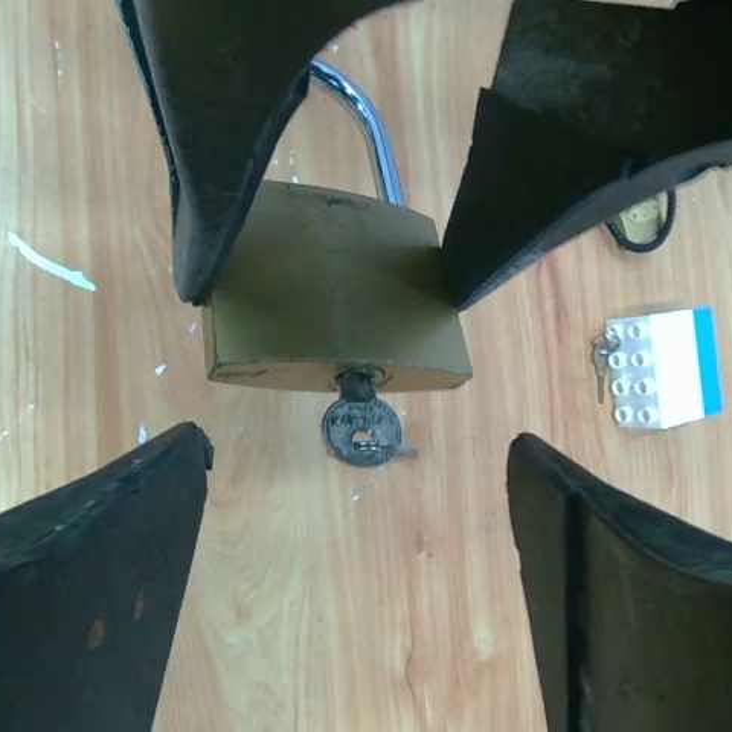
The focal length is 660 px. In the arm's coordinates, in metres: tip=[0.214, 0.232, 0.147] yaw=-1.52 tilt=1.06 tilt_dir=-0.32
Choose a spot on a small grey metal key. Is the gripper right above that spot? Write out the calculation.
Small grey metal key: pixel (360, 429)
Where the gripper would land: (354, 441)
Offset right in the image ≈ 0.001 m
Offset up in the image ≈ 0.003 m
Image right, in the arm's axes = (cos(yaw), sin(yaw)) = (cos(-1.52), sin(-1.52)) = (0.051, -0.999)
Image up, in the arm's axes = (-sin(yaw), cos(yaw)) = (0.999, 0.051)
Move = offset right × image right + offset up × image up = 0.001 × (0.051, -0.999) + 0.003 × (0.999, 0.051) = (0.003, -0.001) m
Target = tip + move = (0.214, 0.232) + (0.003, -0.001) = (0.217, 0.231) m
Distance to move = √(0.003² + (-0.001)²) = 0.003 m
Lined up (within 0.02 m)? 0.003 < 0.02, so yes
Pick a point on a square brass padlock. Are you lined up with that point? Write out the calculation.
Square brass padlock: pixel (336, 305)
Where the gripper would land: (354, 441)
Offset right in the image ≈ -0.003 m
Offset up in the image ≈ 0.031 m
Image right, in the arm's axes = (cos(yaw), sin(yaw)) = (cos(-1.52), sin(-1.52)) = (0.051, -0.999)
Image up, in the arm's axes = (-sin(yaw), cos(yaw)) = (0.999, 0.051)
Move = offset right × image right + offset up × image up = -0.003 × (0.051, -0.999) + 0.031 × (0.999, 0.051) = (0.031, 0.005) m
Target = tip + move = (0.214, 0.232) + (0.031, 0.005) = (0.245, 0.237) m
Distance to move = √(0.031² + 0.005²) = 0.031 m
Lined up (within 0.02 m)? 0.031 ≥ 0.02, so no
